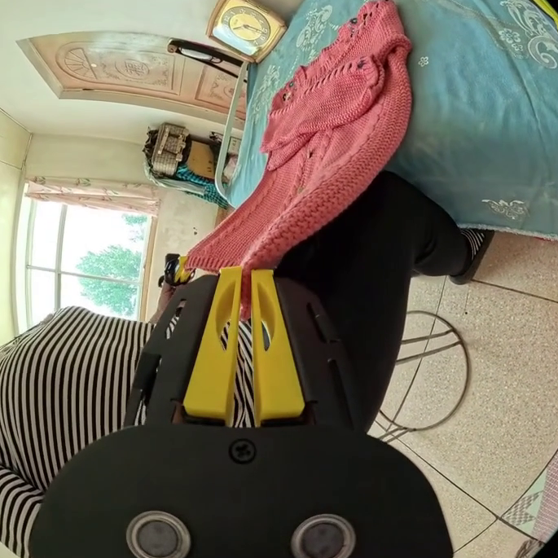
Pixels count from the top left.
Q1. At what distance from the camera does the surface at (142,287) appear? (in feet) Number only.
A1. 8.5

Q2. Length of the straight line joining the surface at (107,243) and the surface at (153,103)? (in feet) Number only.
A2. 6.1

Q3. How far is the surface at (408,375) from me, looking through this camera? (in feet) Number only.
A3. 2.1

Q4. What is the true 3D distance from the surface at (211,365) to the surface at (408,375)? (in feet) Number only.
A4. 2.5

